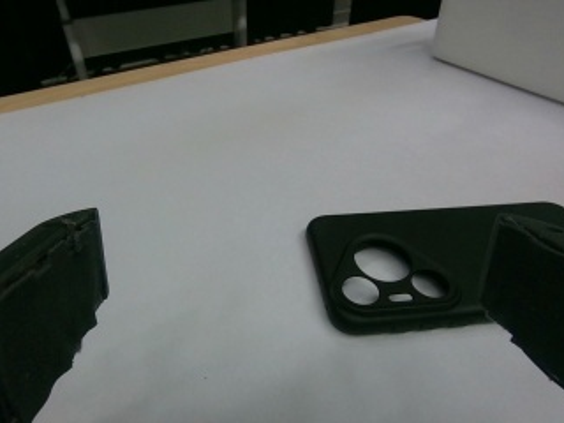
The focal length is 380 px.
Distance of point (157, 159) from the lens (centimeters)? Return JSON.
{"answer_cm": 28.8}

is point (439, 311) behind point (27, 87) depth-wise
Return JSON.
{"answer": false}

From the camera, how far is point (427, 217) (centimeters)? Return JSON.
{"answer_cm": 23.3}

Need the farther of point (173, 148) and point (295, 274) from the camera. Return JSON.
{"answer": "point (173, 148)"}

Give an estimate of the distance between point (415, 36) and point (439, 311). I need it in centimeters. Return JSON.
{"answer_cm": 48.6}

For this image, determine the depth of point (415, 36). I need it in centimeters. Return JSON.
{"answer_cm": 55.2}

